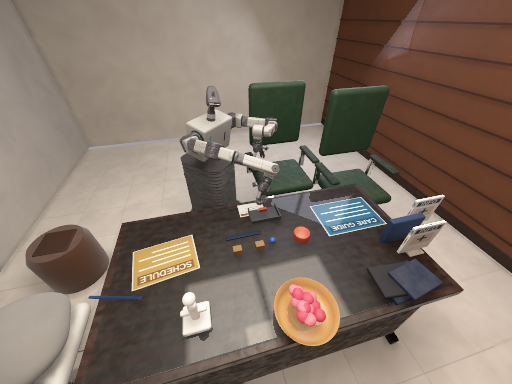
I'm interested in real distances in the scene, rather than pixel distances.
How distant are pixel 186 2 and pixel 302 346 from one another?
4.158m

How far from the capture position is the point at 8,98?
7.824ft

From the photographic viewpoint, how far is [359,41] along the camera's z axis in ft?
10.839

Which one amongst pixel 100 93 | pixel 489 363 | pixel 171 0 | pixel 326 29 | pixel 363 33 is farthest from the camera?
pixel 326 29

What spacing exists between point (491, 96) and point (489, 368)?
2159mm

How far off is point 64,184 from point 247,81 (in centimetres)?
326.1

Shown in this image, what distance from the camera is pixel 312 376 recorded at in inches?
55.87

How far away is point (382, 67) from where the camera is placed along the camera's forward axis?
9.826 feet

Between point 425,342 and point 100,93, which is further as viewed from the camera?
point 100,93

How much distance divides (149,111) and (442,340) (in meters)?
4.626

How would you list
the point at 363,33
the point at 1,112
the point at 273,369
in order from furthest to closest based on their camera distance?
the point at 363,33 → the point at 1,112 → the point at 273,369

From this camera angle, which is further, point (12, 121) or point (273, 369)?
point (12, 121)

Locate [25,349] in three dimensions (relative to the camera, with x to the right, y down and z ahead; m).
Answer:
(-0.969, 0.662, 0.911)

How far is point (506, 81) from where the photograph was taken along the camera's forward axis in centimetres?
182.5

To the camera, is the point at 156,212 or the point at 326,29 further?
the point at 326,29

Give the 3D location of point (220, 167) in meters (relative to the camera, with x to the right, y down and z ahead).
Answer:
(-0.296, -0.204, 1.804)

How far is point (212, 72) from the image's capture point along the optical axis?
144.00 inches

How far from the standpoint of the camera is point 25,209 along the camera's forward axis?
2371 mm

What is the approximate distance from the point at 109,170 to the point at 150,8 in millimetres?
2363

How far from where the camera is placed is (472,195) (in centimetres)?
219.6

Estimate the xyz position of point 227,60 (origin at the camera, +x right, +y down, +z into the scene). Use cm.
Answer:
(-47.4, -218.9, 360.5)

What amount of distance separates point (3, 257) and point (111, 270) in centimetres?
184.9

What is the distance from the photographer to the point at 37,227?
2418mm
